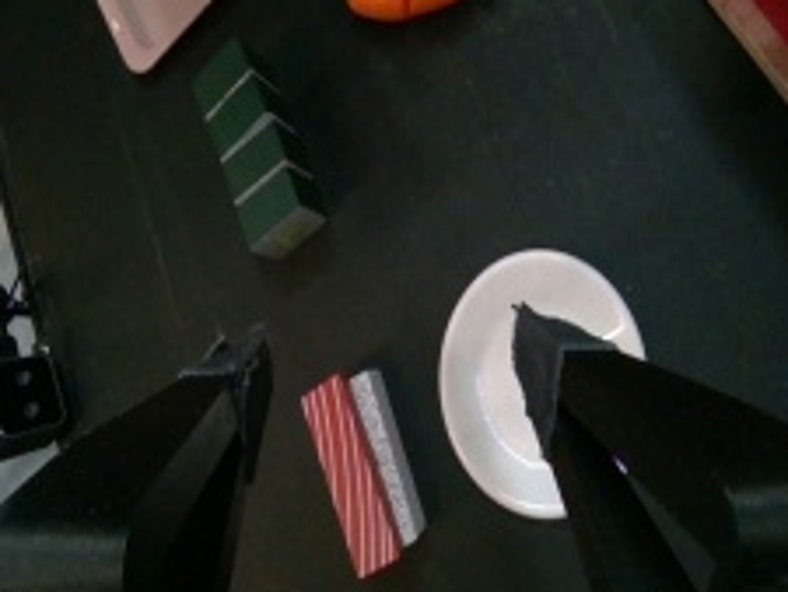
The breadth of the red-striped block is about 1.0 inches.
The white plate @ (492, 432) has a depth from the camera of 10.9 inches.
